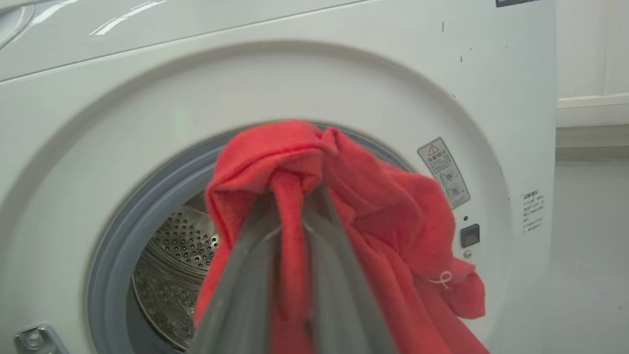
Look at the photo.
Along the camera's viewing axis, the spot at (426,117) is 282 mm out.
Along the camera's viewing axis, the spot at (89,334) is 256 mm out.
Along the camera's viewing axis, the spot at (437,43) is 247 mm out.
